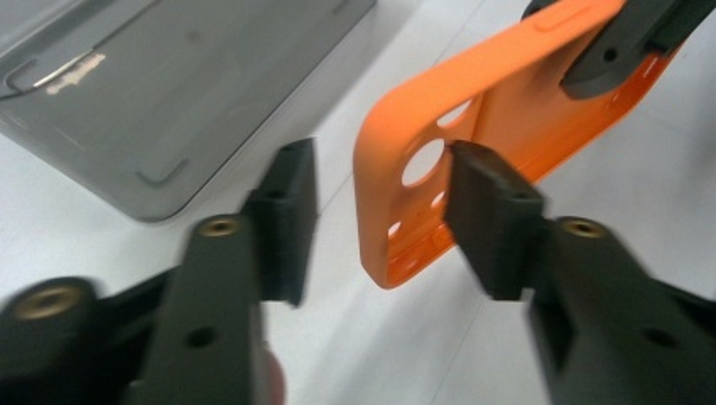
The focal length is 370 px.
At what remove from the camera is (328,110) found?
0.223m

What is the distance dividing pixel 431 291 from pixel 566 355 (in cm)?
12.0

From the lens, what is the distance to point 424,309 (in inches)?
6.98

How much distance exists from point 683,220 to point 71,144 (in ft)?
1.138

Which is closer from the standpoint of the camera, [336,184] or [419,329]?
[419,329]

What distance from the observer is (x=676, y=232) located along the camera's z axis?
0.202 metres

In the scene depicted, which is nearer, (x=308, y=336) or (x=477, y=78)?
(x=477, y=78)

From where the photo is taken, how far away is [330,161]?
20.9 centimetres

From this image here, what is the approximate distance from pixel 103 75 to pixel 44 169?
68 millimetres

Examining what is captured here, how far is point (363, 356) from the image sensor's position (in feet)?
0.549

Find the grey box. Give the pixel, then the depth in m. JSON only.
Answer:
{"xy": [171, 93], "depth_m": 0.222}

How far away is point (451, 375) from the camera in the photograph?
166 millimetres

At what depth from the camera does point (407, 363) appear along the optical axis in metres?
0.167

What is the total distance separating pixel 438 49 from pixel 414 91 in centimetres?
19.1

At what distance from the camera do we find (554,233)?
2.92 inches

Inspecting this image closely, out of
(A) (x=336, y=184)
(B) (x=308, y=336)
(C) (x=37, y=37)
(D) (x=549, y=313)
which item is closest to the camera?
(D) (x=549, y=313)

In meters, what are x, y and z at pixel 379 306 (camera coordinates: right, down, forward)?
(0.010, 0.050, 0.177)

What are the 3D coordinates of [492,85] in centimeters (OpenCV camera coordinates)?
(3.0, -2.6, 8.1)
